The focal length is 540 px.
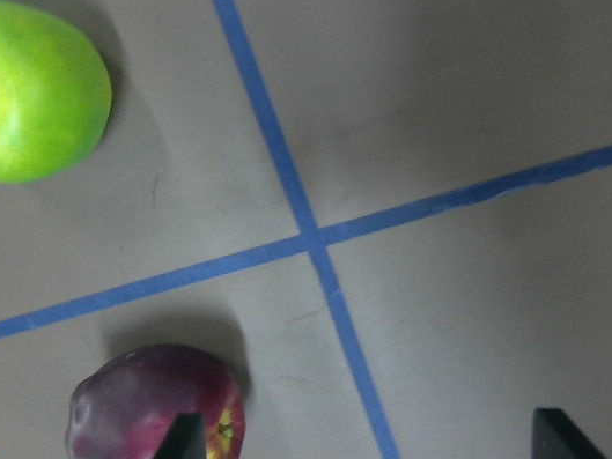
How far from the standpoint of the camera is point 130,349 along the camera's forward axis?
0.31 m

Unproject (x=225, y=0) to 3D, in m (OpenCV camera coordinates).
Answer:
(-0.038, -0.107, 0.253)

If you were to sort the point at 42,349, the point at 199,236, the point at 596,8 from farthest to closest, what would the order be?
the point at 42,349, the point at 199,236, the point at 596,8

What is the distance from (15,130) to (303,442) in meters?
0.22

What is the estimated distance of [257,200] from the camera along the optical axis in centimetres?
27.6

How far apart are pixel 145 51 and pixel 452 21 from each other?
147mm

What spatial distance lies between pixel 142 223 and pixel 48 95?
8.8 cm

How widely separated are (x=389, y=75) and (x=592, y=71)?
3.70 inches

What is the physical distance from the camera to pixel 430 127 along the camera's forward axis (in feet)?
0.85

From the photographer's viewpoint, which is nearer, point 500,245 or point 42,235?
point 500,245

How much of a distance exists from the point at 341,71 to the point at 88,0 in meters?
0.12

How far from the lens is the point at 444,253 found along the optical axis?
0.27 m

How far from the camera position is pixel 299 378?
30.1 cm

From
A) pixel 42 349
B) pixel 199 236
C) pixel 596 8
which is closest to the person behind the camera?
pixel 596 8

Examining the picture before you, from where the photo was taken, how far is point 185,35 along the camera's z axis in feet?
0.85

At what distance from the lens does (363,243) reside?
27.7cm

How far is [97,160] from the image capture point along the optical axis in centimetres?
27.9

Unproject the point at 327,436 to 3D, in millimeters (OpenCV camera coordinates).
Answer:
(13, 119, 309)

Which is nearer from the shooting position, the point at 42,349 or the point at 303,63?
the point at 303,63

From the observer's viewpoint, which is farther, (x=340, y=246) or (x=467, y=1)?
(x=340, y=246)

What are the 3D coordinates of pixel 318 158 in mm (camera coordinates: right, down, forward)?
(6, -35, 267)

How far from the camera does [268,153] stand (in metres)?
0.27

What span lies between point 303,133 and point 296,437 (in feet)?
0.57
